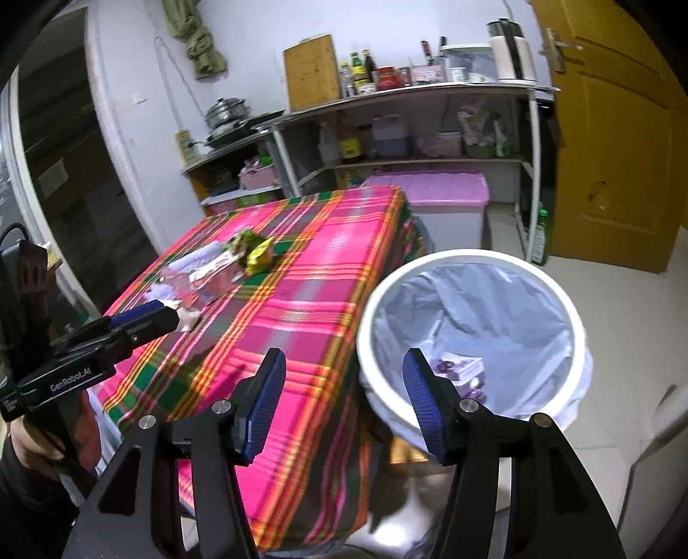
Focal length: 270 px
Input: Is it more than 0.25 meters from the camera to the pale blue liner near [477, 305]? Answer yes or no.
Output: Yes
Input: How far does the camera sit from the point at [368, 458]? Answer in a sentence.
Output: The depth is 0.275 meters.
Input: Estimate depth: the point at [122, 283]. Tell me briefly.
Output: Roughly 2.069 meters.
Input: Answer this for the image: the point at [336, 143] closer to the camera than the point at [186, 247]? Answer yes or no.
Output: No
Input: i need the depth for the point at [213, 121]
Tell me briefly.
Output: Roughly 1.291 meters.
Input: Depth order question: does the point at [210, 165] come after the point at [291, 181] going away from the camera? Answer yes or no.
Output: Yes
